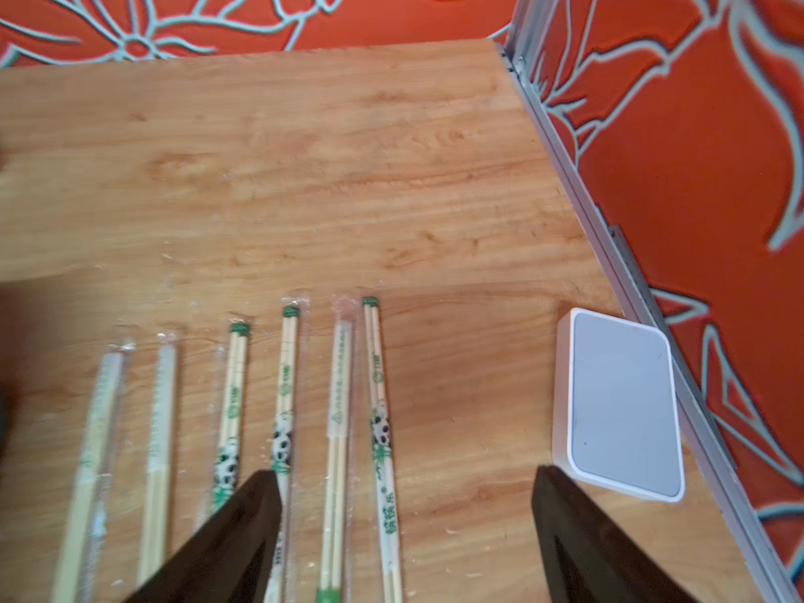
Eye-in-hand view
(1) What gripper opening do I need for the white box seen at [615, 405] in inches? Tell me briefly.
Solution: Roughly 3.0 inches.
